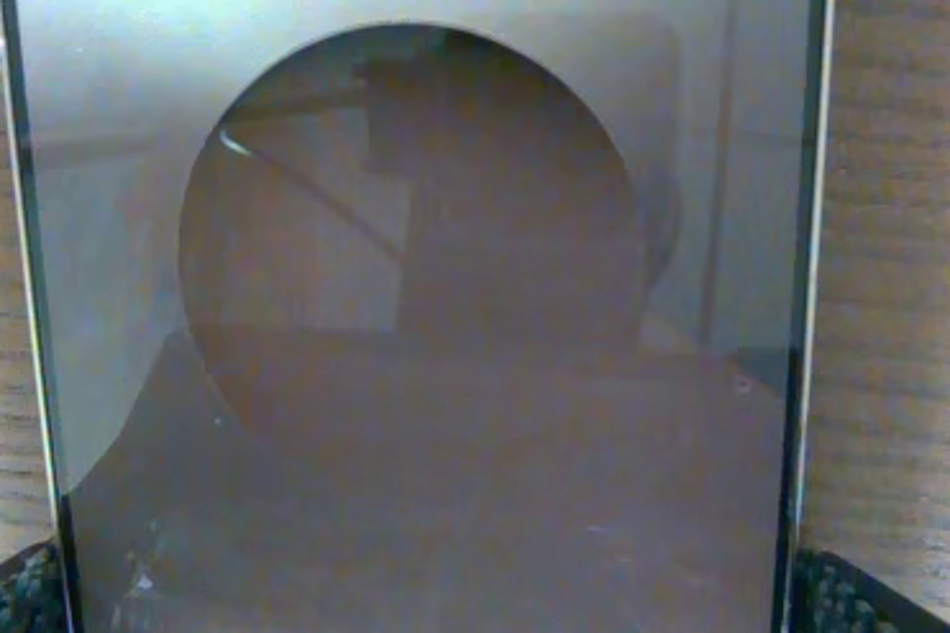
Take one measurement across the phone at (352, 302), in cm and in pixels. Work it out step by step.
Actual size ≈ 7.8 cm
Edges: (32, 302), (810, 302)
Size in pixels = 810 - 32 = 778 px
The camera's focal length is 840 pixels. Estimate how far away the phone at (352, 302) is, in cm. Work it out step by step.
Distance from the camera = focal length × actual size / size in pixels = 840 × 7.8 / 778 = 8.4 cm
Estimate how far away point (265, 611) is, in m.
0.087
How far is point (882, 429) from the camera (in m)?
0.093
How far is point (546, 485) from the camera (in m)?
0.085
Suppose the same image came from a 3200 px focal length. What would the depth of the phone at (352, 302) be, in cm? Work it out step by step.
Distance from the camera = focal length × actual size / size in pixels = 3200 × 7.8 / 778 = 32.1 cm
